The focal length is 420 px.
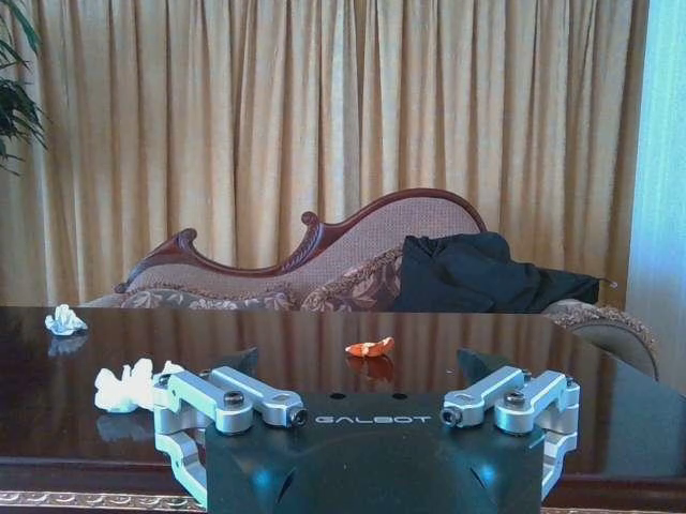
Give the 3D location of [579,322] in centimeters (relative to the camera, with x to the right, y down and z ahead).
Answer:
(58.7, 15.6, 101.7)

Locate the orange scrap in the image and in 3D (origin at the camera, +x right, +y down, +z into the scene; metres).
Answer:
(370,347), at (0.037, 0.106, 0.502)

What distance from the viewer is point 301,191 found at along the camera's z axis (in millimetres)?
2359

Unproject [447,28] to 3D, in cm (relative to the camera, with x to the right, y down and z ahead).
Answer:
(59.1, -126.6, 227.1)

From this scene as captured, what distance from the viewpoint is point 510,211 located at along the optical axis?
7.698ft

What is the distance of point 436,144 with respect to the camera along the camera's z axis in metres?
2.348

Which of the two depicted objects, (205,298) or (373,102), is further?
(373,102)

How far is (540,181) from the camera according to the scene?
7.786 feet

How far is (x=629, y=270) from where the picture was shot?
6.455 ft

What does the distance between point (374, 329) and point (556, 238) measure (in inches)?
80.95

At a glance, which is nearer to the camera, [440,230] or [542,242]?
[440,230]

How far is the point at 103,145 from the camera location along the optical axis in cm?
233.9

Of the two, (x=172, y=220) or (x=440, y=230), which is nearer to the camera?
(x=440, y=230)

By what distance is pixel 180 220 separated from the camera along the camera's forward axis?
2.402 meters

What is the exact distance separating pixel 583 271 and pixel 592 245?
154mm

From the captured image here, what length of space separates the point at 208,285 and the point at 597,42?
2.417m

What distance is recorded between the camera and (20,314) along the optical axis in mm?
680

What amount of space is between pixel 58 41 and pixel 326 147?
1.585 meters
